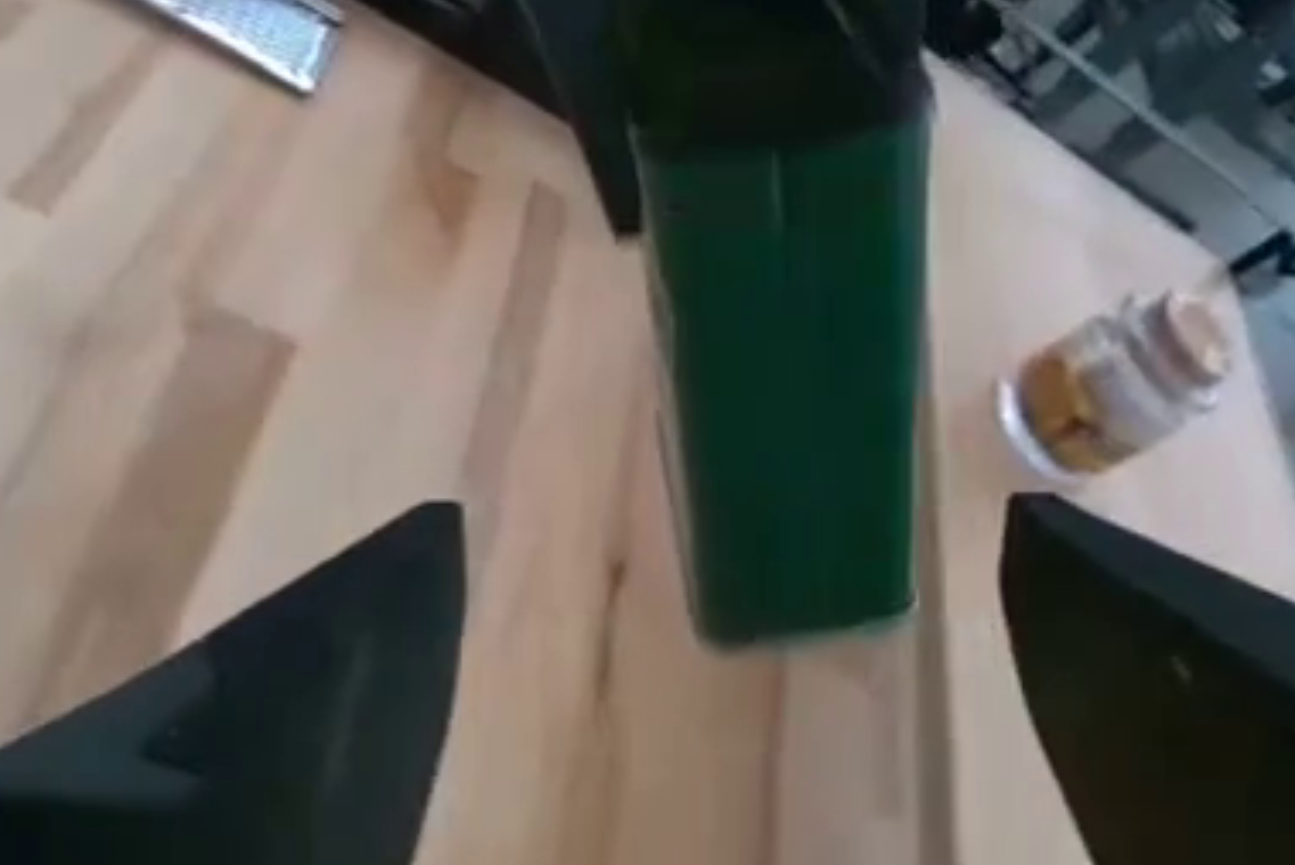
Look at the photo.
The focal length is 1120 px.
- Sweeping sideways from the photo's centre, which direction gets you to the white-lidded jar before you hit the edge, right or left?
- Right
- Counting objects from the left edge of the photo, would the metal grater be counted before the white-lidded jar?
- Yes
- If you crop this photo a little at a time from the bottom edge, which of the metal grater or the white-lidded jar gets cut off first?
- The white-lidded jar
- Which thirds line could the metal grater reach without crossing the centre of the frame: right or left?
- Left
